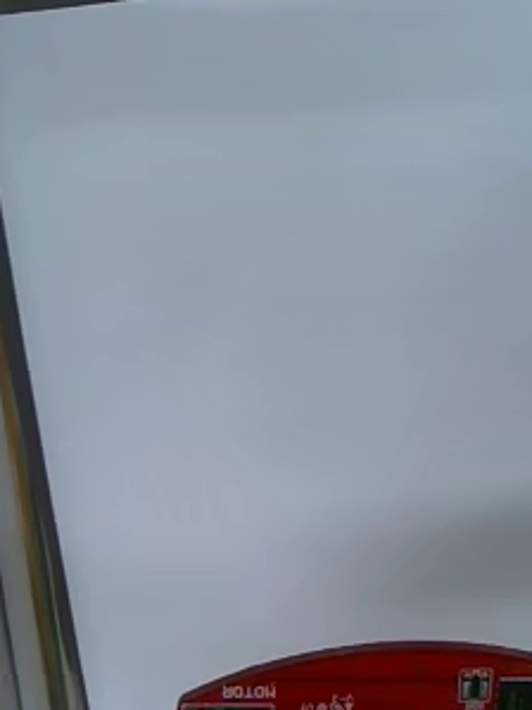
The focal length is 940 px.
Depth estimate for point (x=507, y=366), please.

about 0.171 metres

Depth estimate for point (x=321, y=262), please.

about 0.167 metres

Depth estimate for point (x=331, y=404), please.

about 0.172 metres

